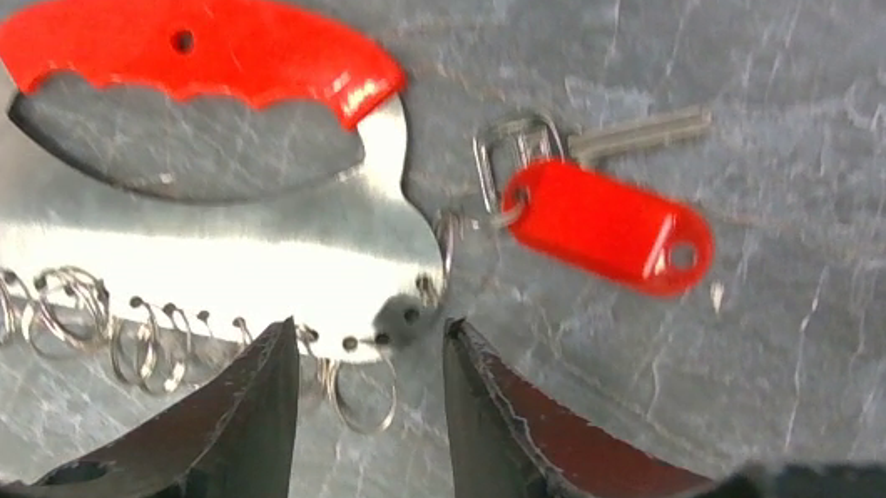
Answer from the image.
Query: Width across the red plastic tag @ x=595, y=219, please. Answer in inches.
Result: 0.8 inches.
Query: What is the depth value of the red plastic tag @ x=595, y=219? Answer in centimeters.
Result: 16.5 centimeters.
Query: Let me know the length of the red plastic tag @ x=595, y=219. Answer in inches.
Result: 1.9 inches.
